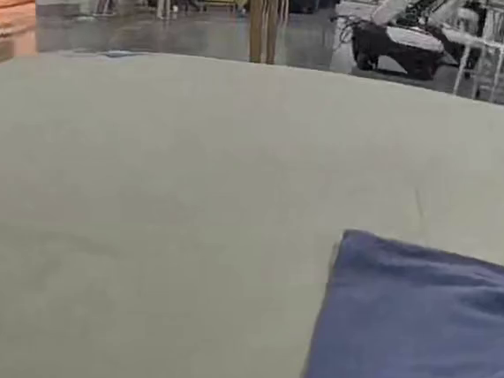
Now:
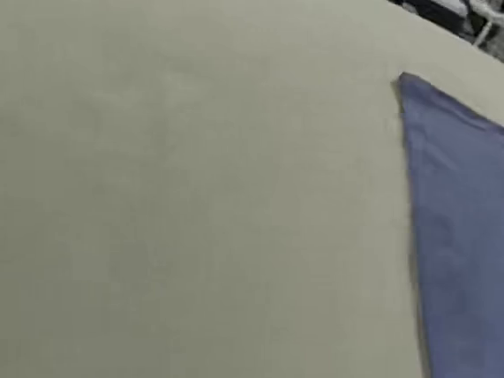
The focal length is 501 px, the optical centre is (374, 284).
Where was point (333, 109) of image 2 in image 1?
[241, 241]
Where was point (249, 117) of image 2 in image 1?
[150, 285]
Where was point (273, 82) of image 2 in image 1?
[182, 232]
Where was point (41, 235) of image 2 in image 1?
out of view
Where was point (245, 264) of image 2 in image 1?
out of view
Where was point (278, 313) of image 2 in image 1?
out of view
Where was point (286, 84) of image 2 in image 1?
[195, 229]
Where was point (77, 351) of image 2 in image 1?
out of view
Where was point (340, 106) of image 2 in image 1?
[250, 234]
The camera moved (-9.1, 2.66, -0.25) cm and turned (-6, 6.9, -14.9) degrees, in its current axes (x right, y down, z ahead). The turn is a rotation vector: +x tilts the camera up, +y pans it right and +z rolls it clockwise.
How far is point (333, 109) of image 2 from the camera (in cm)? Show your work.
In image 1: (241, 241)
Lens distortion: too large to triangulate
Depth ≈ 33.1 cm
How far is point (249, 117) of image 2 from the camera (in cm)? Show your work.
In image 1: (150, 285)
Lens distortion: too large to triangulate
Depth ≈ 26.9 cm
